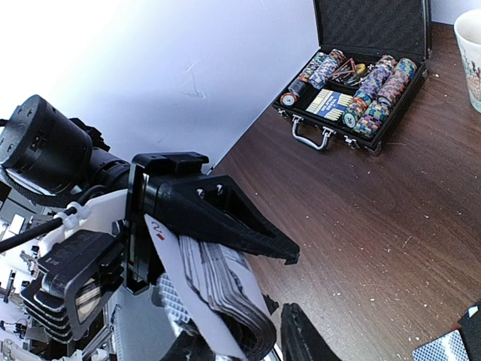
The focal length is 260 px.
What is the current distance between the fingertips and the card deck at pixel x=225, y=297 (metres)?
0.012 metres.
